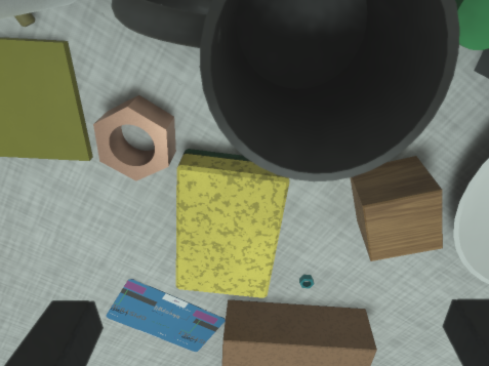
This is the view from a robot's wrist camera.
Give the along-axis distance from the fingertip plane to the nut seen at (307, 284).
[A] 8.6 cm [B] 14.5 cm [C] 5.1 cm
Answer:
B
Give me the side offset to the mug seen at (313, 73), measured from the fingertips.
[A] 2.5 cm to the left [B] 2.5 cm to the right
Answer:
B
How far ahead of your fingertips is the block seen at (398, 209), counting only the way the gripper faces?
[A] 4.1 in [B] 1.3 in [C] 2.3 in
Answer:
A
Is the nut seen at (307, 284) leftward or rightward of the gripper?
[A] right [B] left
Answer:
A
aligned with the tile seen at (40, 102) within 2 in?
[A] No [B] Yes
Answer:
A
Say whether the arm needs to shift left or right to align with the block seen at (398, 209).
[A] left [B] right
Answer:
B
